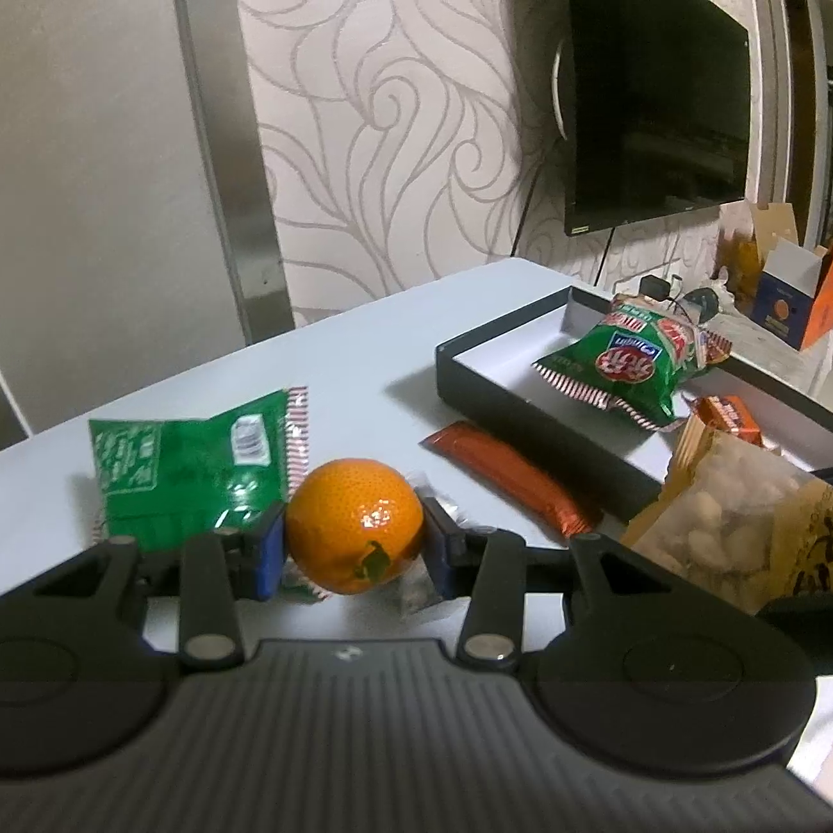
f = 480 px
After exchanging the positions of the orange at pixel x=352, y=516 and the green packet at pixel x=174, y=481, would the camera see the green packet at pixel x=174, y=481 as the more distant of the two?
no
For a person standing where the camera is and facing the same way, which hand, right or left, is nearer to the green packet at pixel x=174, y=481?
left
After a quarter turn clockwise, is the green packet at pixel x=174, y=481 above or below the orange at pixel x=352, y=516?
above
Suppose a depth sensor's output is colored so far things are bright and near things are dark. Which of the orange at pixel x=352, y=516 or the green packet at pixel x=174, y=481 shows up darker?
the orange
